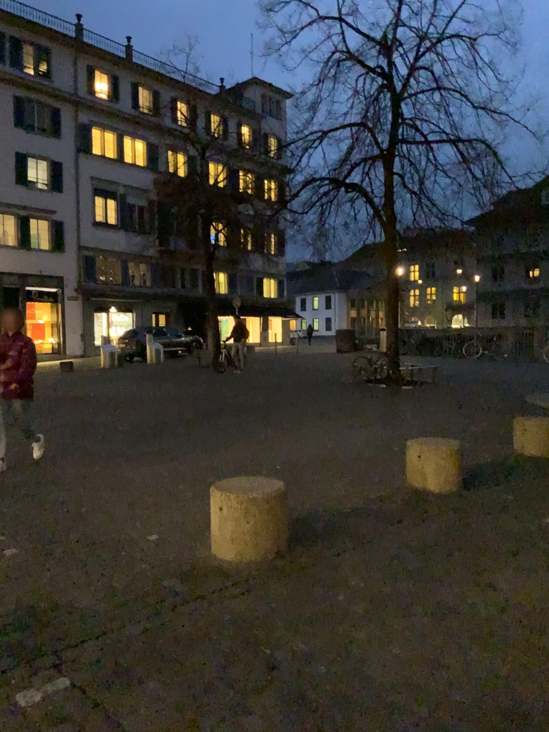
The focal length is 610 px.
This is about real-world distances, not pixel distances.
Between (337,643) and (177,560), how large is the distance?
4.16 feet

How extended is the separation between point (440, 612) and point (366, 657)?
61cm

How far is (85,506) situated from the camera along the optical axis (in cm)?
465

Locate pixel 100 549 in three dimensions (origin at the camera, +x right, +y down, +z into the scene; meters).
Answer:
(-1.08, 1.19, 3.79)

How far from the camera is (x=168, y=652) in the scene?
2594 mm

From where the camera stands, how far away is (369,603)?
3.09m

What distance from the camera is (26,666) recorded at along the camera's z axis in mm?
2469

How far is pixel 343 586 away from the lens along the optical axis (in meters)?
3.29

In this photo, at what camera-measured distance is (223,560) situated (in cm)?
362

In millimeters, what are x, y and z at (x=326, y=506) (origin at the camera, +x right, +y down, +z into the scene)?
(414, 1166, 4777)

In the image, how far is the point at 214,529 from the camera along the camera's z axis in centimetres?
371

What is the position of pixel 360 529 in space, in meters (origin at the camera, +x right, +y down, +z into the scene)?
(0.60, 1.19, 4.22)

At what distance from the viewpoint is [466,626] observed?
2.86 metres

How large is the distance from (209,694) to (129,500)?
269 cm

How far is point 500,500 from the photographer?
4.91 m
